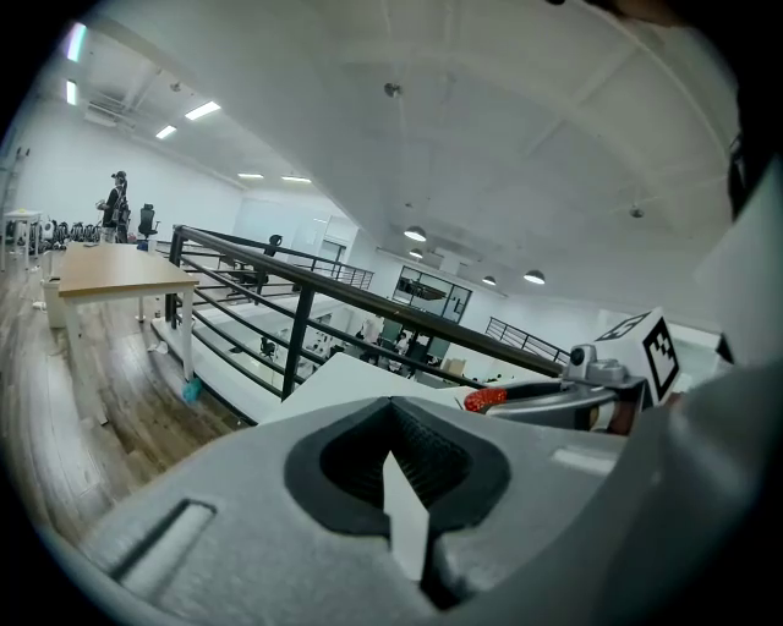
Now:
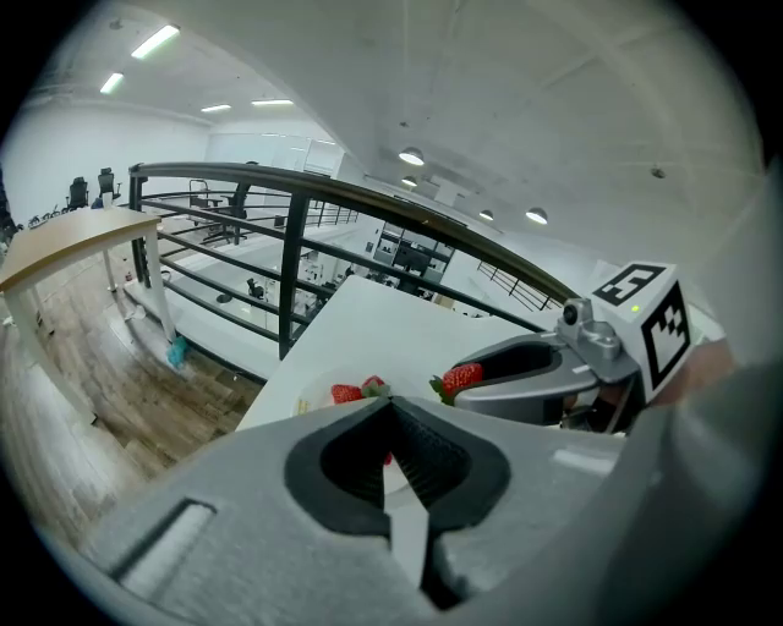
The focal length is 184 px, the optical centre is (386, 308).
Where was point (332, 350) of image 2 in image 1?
[308, 403]
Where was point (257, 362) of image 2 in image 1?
[260, 412]
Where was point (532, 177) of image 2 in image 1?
[527, 242]
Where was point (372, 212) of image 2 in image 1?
[356, 304]
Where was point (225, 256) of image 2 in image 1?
[243, 318]
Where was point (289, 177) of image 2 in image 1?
[299, 274]
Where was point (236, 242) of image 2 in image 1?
[256, 303]
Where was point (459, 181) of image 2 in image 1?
[460, 251]
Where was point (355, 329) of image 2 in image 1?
[327, 392]
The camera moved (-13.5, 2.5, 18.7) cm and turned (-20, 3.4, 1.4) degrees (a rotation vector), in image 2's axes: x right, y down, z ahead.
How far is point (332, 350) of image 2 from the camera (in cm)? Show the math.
Match in image 1: (308, 403)
Lens distortion: too large to triangulate
Depth by eye ≈ 27.6 cm
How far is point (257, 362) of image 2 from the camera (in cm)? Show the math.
Match in image 1: (260, 412)
Lens distortion: too large to triangulate
Depth by eye ≈ 91.1 cm
